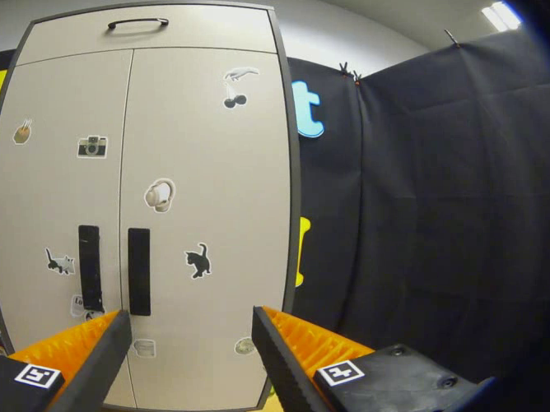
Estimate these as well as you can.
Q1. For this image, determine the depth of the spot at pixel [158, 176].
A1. roughly 355 mm

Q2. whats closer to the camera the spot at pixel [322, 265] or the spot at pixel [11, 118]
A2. the spot at pixel [11, 118]

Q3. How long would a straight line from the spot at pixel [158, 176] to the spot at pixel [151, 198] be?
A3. roughly 39 mm

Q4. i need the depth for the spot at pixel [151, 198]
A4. roughly 353 mm

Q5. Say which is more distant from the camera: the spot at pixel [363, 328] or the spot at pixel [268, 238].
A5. the spot at pixel [363, 328]

